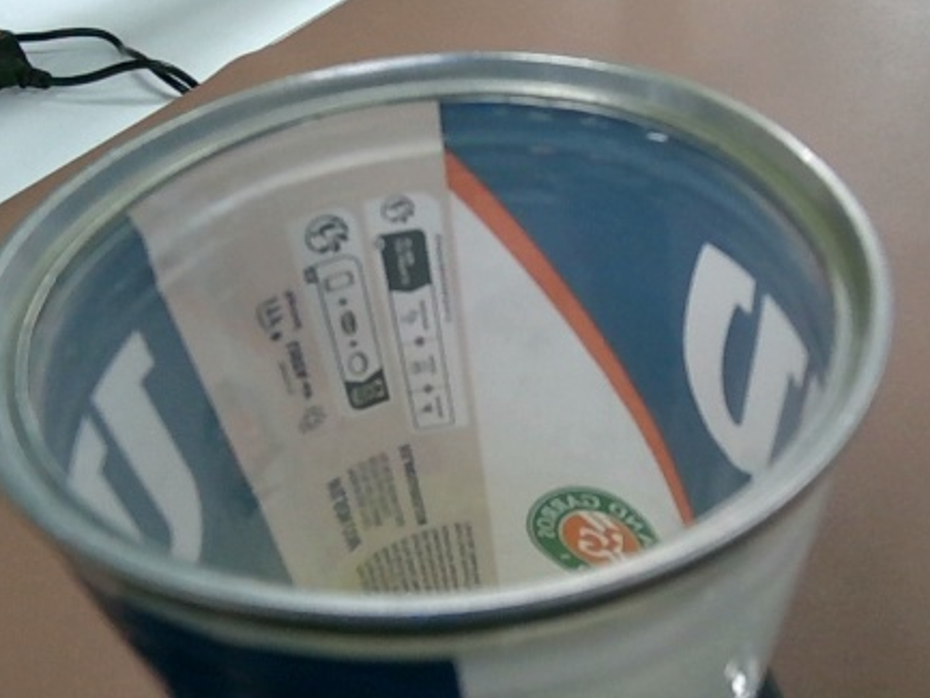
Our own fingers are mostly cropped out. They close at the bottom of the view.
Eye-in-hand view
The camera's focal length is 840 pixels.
- left or right for the can
= left
